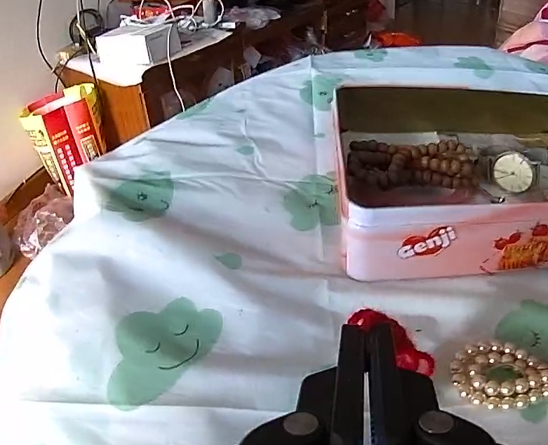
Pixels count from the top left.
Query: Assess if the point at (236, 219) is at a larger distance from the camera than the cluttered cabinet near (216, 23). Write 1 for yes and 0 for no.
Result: 0
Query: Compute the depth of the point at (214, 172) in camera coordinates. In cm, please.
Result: 29.5
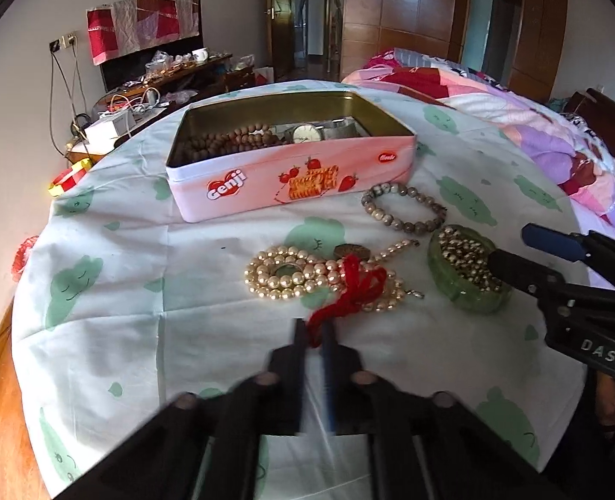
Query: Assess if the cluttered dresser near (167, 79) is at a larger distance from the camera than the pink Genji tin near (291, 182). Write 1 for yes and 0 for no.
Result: 1
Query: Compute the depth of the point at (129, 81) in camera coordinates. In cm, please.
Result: 99.3
